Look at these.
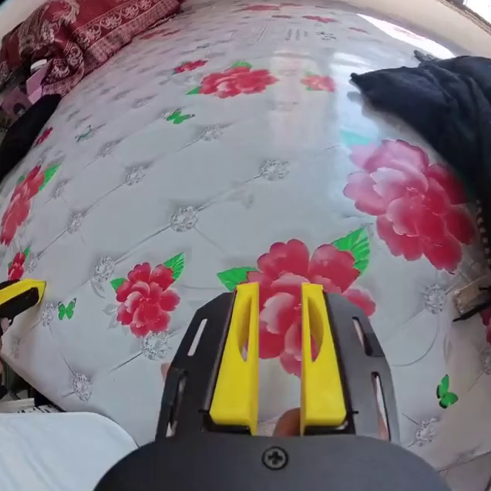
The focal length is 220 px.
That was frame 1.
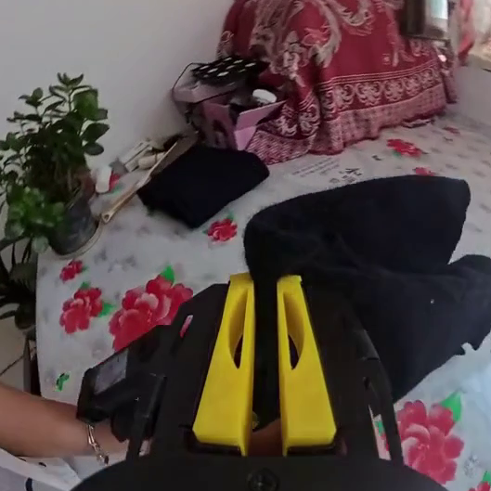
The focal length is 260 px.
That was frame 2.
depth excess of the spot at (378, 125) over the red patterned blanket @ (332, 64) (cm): 18.6
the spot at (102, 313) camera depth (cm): 53.6
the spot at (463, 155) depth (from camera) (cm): 80.3
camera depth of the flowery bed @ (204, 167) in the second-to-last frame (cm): 27.2
